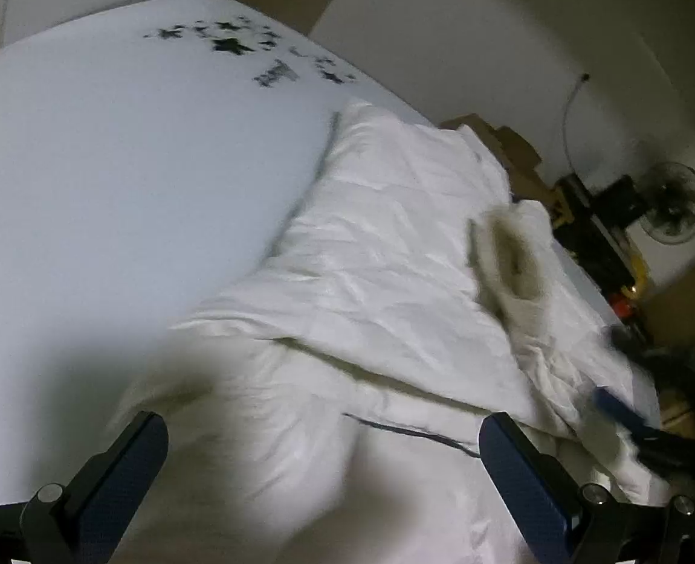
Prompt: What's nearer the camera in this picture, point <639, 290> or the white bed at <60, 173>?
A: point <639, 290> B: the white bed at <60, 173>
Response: B

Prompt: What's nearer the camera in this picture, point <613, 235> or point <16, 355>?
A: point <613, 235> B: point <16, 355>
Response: B

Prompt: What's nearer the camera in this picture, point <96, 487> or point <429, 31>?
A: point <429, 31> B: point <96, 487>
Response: B

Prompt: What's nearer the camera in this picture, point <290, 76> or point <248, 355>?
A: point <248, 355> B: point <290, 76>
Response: A

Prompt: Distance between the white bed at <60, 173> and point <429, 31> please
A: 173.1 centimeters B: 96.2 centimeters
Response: A

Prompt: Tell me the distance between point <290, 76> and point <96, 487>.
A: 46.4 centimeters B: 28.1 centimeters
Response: A

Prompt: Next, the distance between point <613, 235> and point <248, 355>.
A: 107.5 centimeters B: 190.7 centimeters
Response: B

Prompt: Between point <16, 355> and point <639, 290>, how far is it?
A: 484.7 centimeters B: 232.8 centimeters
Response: B

